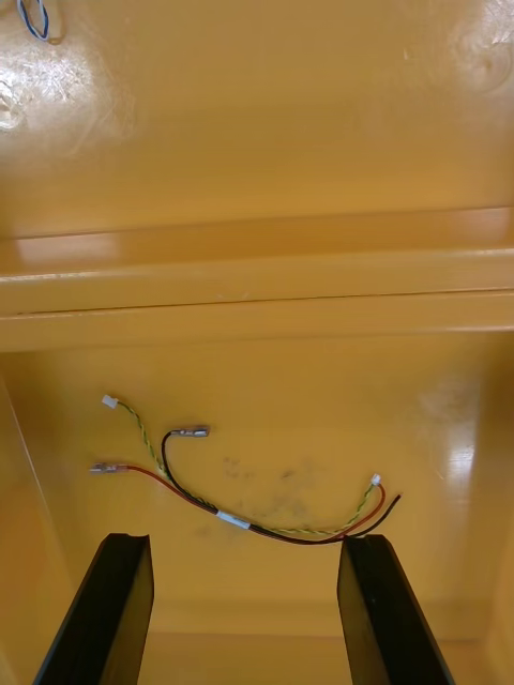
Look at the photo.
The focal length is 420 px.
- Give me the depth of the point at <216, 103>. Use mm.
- 181 mm
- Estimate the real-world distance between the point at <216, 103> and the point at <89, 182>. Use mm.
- 69 mm
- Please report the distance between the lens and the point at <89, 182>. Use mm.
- 197 mm
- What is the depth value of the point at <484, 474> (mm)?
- 250 mm
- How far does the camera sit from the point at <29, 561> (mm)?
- 265 mm
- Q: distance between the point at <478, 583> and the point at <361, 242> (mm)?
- 266 mm
